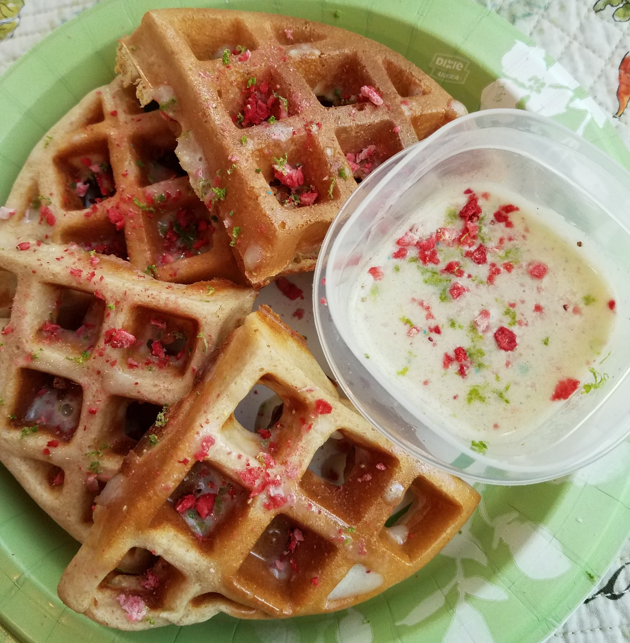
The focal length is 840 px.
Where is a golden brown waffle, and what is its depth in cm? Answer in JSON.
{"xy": [261, 503], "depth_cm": 25.0}
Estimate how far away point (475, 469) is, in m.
0.265
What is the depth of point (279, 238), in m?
0.258
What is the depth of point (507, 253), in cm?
29.1
